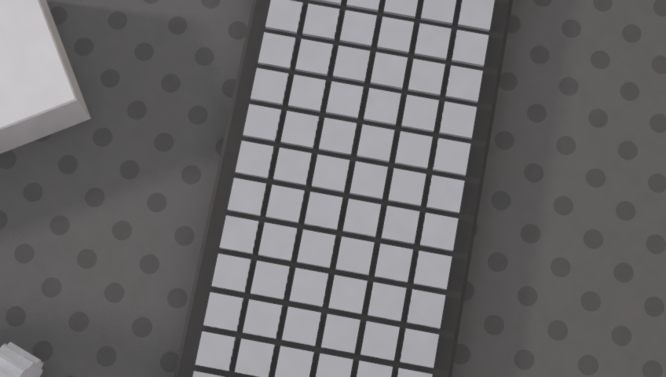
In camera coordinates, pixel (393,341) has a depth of 57 cm.
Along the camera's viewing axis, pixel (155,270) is 59 cm out.
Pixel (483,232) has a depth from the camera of 59 cm.
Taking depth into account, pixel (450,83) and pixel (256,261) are 13 cm apart.
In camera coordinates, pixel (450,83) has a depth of 59 cm.
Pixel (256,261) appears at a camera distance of 58 cm.
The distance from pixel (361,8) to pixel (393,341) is 17 cm.
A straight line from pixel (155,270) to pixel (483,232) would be 16 cm long.
